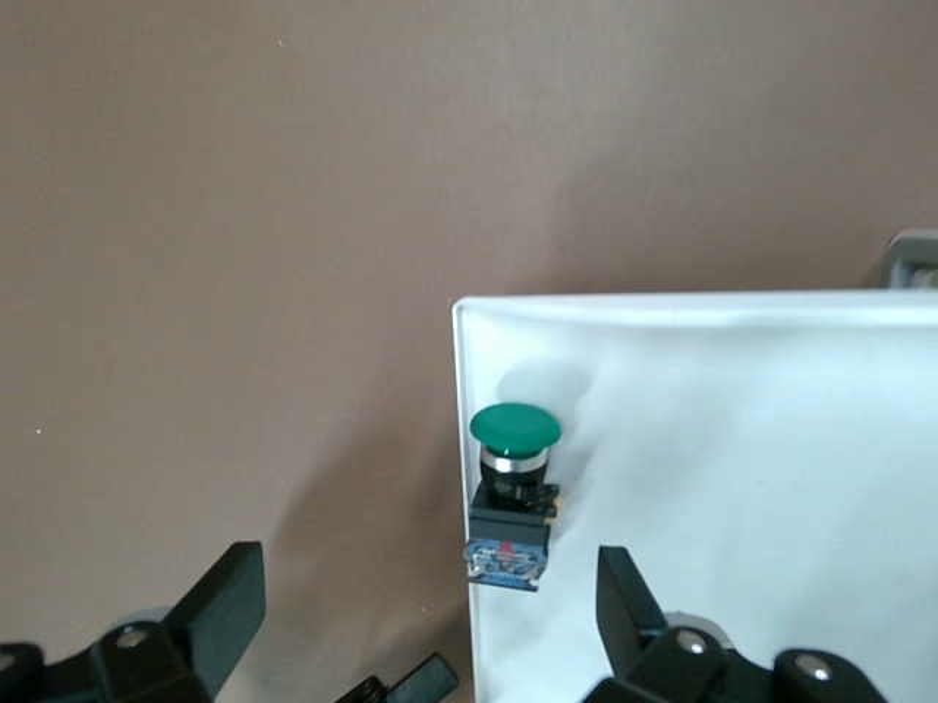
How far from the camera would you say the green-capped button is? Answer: 23.5 cm.
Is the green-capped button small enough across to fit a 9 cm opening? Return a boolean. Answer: True
